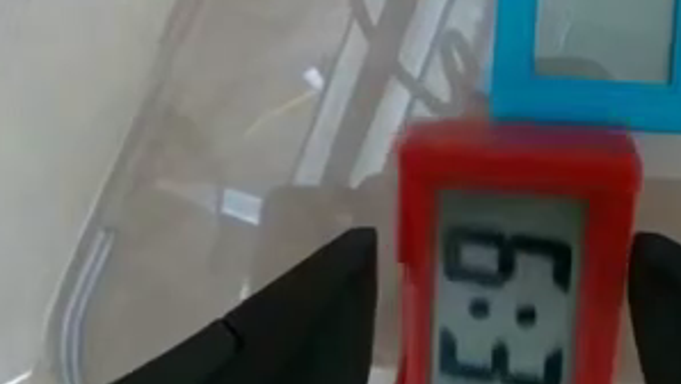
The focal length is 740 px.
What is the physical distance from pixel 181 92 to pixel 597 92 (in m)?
0.078

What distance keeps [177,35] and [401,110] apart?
46 mm

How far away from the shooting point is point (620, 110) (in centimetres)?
11.0

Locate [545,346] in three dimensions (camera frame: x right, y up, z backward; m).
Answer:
(0.031, -0.023, -0.112)

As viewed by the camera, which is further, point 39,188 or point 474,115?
point 39,188

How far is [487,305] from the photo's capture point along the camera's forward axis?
4.45 inches

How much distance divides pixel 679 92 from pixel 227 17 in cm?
8.3

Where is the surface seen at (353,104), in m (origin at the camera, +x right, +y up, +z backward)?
(0.003, 0.017, -0.138)

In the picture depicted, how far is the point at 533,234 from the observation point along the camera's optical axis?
109 millimetres

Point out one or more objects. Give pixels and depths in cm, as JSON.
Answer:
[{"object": "small red digital clock", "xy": [515, 318], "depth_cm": 11.2}]

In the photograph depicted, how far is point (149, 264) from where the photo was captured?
15.0cm

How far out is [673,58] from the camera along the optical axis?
110 millimetres

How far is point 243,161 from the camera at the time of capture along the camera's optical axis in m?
0.144

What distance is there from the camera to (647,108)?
11.0 centimetres

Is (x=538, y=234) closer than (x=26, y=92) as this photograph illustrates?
Yes

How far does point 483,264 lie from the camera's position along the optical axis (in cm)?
11.2

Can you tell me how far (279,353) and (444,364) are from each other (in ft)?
0.171
